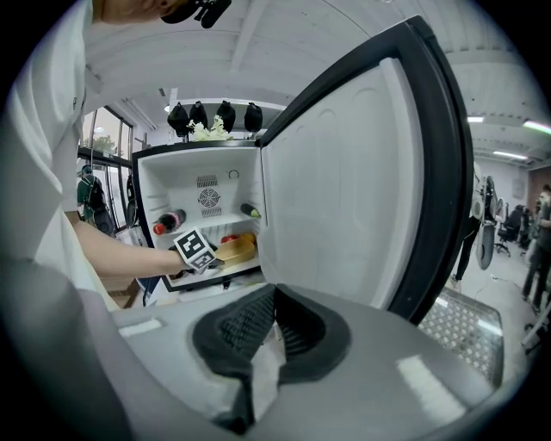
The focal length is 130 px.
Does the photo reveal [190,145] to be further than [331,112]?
Yes

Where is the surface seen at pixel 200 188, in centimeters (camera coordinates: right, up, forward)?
(-33.5, 13.9, 51.2)

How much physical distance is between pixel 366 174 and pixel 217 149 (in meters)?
0.39

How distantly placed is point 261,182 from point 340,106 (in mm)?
330

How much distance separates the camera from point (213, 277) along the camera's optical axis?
419 mm

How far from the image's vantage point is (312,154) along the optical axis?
0.595ft

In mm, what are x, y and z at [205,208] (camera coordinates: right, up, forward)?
(-322, 50, 541)

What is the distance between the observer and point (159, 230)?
0.938ft

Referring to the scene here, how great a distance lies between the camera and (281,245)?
1.165 ft

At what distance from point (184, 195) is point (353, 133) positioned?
0.61m

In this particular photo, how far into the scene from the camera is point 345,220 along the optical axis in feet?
0.48

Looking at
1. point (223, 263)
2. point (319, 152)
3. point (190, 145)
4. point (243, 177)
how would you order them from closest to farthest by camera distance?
point (319, 152)
point (190, 145)
point (223, 263)
point (243, 177)

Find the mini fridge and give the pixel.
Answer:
(148,185)

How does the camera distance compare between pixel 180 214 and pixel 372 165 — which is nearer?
pixel 372 165

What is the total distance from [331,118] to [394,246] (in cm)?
15.9

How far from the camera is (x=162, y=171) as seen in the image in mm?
381

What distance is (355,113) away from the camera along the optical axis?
100 mm

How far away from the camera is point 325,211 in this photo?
0.18 m
